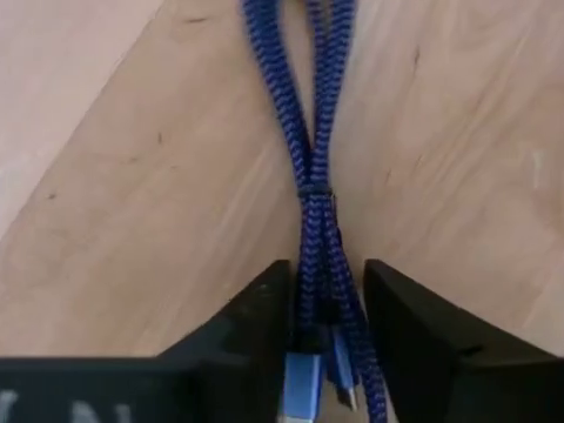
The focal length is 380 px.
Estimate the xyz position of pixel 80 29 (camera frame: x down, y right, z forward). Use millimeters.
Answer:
(-45, -50, 95)

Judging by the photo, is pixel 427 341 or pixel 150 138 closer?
pixel 427 341

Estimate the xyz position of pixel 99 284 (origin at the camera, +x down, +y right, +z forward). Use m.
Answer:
(0.017, -0.043, 0.091)

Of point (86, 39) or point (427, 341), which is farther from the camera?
point (86, 39)

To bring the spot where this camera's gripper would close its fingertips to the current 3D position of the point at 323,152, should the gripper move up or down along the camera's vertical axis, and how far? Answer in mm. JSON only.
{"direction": "up", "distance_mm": 34}

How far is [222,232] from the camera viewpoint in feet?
0.302

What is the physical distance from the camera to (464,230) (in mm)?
97

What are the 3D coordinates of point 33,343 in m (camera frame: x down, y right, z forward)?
(0.031, -0.058, 0.089)

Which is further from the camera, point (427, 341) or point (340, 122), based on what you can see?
point (340, 122)

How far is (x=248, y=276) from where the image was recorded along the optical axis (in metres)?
0.092

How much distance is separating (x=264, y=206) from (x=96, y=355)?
5.4 cm

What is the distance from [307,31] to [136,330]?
0.278 ft

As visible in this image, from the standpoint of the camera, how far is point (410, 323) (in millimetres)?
73

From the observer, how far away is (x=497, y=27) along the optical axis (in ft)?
0.327

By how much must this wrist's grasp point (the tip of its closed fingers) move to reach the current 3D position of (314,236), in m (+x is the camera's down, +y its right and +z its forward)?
(-0.014, -0.005, -0.020)

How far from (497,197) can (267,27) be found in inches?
2.86

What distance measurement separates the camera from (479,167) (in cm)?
9.8

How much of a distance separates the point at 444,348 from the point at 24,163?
100mm

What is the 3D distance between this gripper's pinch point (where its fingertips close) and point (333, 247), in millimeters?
23

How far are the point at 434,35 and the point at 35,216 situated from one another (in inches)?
4.33

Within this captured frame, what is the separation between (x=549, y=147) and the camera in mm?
99

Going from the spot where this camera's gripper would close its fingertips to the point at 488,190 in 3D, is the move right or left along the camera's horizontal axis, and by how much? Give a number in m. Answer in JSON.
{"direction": "right", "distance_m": 0.041}

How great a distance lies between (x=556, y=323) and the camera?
9.6cm

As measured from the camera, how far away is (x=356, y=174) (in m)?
0.096
